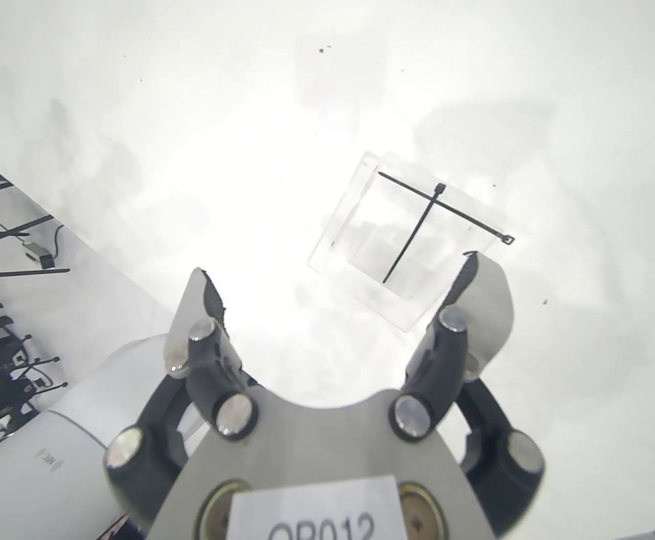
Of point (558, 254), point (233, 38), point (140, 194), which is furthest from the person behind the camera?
point (140, 194)

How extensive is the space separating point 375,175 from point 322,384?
0.822ft

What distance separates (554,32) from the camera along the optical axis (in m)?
0.122

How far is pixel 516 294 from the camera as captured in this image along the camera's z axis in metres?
0.172

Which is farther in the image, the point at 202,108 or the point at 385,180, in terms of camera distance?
the point at 202,108

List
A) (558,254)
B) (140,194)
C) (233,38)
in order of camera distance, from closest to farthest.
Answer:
(558,254), (233,38), (140,194)

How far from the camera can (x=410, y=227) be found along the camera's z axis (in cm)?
18.6

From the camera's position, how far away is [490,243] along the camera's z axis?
0.168 meters

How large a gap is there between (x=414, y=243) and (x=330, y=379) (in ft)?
0.643

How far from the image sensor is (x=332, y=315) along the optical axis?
24.3 cm

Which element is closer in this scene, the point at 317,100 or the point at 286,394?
the point at 317,100

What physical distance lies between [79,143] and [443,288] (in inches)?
18.43

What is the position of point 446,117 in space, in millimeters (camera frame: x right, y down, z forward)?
(70, -91, 153)

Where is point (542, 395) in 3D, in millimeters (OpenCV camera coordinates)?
(162, 116, 185)

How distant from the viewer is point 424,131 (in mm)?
160

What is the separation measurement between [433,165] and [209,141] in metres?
0.214

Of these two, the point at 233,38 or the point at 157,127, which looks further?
the point at 157,127

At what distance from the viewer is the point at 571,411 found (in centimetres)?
18.2

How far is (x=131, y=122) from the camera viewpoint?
250mm

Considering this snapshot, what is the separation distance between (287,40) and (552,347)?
1.002 ft

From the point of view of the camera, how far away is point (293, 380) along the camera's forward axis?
295 millimetres

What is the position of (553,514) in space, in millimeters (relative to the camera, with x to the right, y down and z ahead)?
(203, 252, 216)

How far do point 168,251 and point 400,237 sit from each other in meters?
0.309
